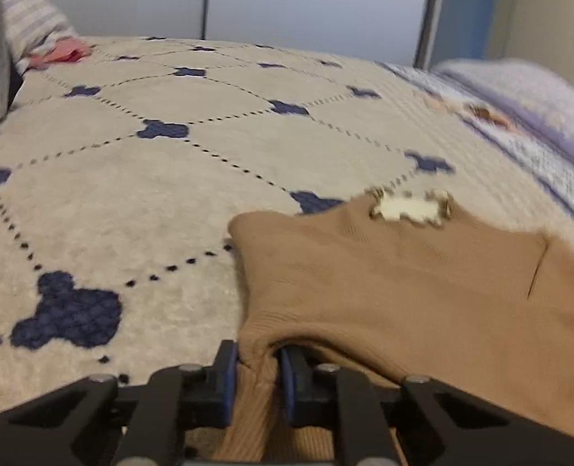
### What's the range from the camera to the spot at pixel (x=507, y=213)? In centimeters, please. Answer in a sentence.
In camera coordinates, the spot at pixel (x=507, y=213) has a depth of 38.3 cm.

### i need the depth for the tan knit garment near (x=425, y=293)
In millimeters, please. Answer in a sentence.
The z-distance from the camera to the tan knit garment near (x=425, y=293) is 228 mm.

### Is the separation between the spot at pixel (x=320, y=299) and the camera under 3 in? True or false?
False

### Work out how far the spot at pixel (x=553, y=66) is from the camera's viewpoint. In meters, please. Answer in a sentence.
The spot at pixel (x=553, y=66) appears at a camera distance of 1.690 m.

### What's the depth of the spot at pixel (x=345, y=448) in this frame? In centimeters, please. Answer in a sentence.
The z-distance from the camera to the spot at pixel (x=345, y=448) is 6.4 cm.

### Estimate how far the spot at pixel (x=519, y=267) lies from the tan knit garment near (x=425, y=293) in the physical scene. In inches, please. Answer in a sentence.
A string stretched from the tan knit garment near (x=425, y=293) to the spot at pixel (x=519, y=267) would measure 4.4 in.

